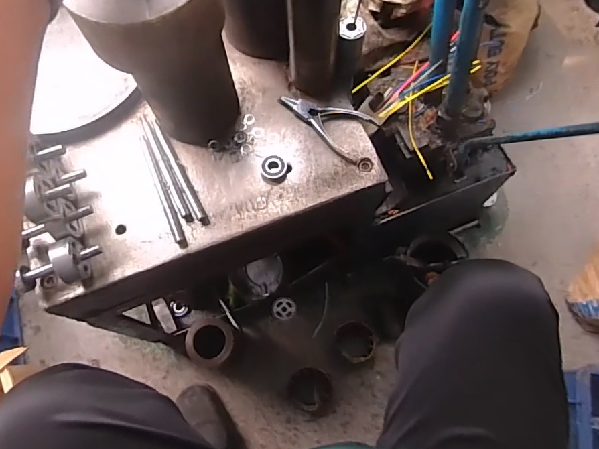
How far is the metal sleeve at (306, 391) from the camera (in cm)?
87.6
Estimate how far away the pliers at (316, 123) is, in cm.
58.0
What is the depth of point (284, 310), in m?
0.940
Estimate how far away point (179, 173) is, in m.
0.555
